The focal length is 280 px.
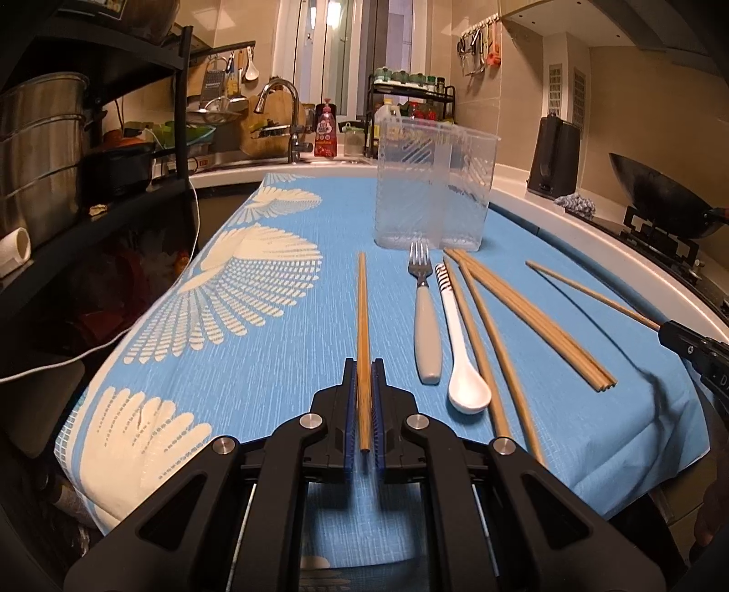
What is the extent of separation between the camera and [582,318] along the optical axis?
0.218 m

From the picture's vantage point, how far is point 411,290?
24.5cm

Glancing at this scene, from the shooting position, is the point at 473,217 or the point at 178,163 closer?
the point at 473,217

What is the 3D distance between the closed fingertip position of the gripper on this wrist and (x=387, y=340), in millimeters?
58

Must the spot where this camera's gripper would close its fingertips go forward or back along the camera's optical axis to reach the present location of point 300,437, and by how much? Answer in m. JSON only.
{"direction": "back", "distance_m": 0.058}

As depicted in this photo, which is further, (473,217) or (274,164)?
(274,164)

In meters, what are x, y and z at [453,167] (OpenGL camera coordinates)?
(0.102, 0.149, -0.288)

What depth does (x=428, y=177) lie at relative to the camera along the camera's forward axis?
293mm

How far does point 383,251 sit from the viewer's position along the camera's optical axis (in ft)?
1.053

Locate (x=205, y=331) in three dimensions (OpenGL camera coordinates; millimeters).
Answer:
(-114, -25, -176)

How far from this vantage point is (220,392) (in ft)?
0.445

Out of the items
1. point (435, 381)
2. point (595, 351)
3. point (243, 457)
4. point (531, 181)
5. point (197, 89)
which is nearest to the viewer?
point (243, 457)

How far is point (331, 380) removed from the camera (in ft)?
0.505

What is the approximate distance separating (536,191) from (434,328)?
704 millimetres

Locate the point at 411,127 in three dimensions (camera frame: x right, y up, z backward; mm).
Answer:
(49, 181, -259)

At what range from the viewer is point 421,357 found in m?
0.163

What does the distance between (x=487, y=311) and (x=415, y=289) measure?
68 mm

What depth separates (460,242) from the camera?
0.338m

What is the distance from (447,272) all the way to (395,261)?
2.29 inches

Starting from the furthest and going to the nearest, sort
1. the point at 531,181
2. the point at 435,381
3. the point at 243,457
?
the point at 531,181
the point at 435,381
the point at 243,457

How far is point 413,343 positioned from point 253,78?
1.382m

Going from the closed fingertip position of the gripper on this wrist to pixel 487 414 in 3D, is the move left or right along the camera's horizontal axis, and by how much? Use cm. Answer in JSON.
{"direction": "right", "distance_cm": 6.7}

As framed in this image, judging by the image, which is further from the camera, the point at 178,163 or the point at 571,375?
the point at 178,163

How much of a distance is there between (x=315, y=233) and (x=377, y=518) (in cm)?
32.9

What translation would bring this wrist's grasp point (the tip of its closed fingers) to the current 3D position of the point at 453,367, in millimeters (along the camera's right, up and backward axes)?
(52, -7, -26)

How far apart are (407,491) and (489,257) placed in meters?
0.298

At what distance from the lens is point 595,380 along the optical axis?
143 millimetres
